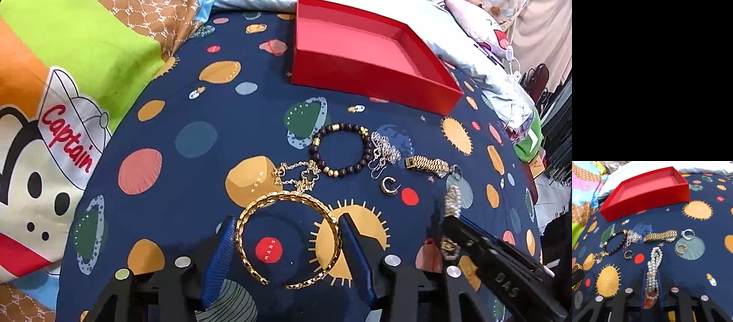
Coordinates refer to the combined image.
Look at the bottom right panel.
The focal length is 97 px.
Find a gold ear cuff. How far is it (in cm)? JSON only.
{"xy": [681, 248], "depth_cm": 15.3}
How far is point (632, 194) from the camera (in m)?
0.32
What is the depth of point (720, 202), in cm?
17.5
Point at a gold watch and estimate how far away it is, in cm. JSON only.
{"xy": [660, 236], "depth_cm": 17.2}
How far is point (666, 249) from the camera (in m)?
0.16
